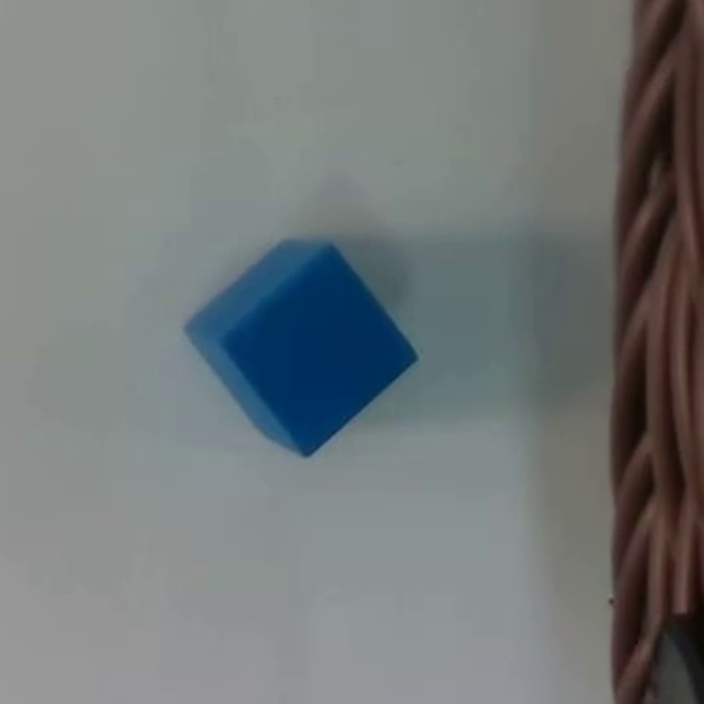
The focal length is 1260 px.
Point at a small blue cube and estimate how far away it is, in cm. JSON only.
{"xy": [302, 345], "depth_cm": 24.4}
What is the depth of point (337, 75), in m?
0.267
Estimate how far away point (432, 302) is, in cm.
27.7
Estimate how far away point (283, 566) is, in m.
0.271
